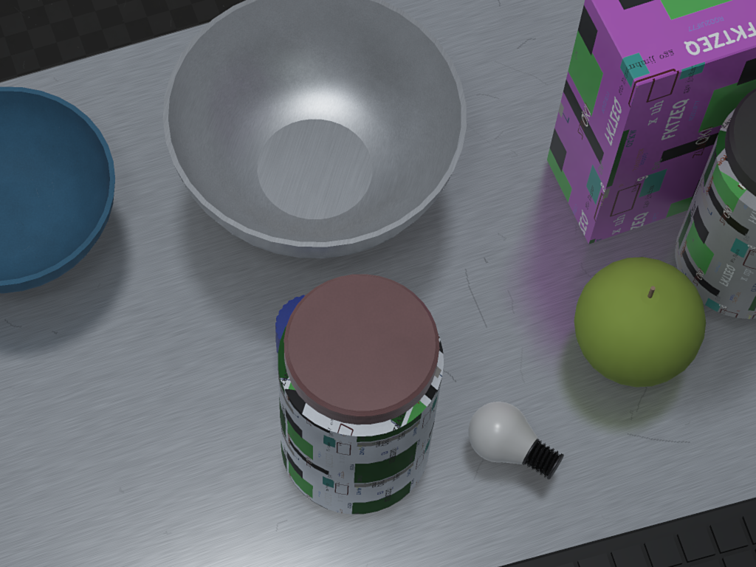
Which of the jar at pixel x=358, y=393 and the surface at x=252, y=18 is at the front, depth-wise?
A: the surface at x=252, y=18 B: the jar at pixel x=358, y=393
B
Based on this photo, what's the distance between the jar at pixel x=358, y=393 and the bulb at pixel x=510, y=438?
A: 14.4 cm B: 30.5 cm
A
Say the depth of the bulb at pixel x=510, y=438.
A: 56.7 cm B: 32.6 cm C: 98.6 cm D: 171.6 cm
C
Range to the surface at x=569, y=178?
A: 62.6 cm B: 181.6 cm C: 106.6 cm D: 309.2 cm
C
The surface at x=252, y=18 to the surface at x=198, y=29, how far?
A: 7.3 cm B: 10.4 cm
A
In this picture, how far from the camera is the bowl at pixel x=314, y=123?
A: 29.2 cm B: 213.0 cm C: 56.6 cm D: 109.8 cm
D
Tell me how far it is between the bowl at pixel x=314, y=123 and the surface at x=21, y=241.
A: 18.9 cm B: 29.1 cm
A
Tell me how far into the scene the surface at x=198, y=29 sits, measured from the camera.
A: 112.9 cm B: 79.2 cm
A
